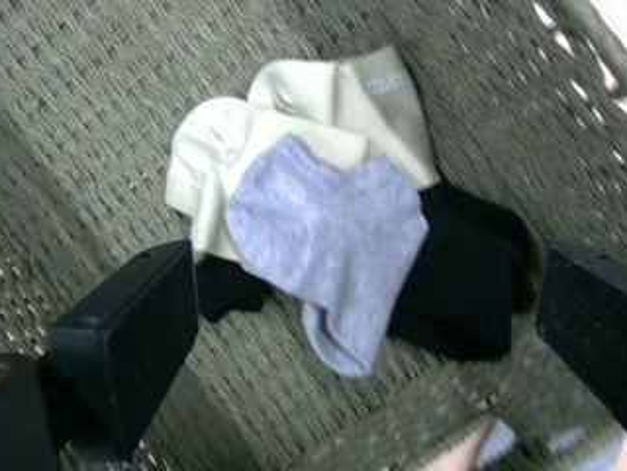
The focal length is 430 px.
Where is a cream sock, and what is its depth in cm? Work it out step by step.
Location: (353, 93)
Endpoints: (347, 129), (389, 48)
Size in the image = √((389 - 347)² + (129 - 48)²) = 91 px
True size ≈ 4.9 cm
Distance from the camera = focal length · true size / size in the image = 430 · 4.9 / 91 = 23.2 cm
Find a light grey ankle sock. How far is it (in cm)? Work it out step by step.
Location: (326, 224)
Endpoints: (274, 148), (392, 307)
Size in the image = √((392 - 274)² + (307 - 148)²) = 198 px
True size ≈ 9.3 cm
Distance from the camera = focal length · true size / size in the image = 430 · 9.3 / 198 = 20.2 cm
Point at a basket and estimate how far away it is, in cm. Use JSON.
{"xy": [61, 83], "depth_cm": 24.6}
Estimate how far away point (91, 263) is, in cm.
24.8
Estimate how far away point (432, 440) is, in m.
0.178
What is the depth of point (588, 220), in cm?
18.7
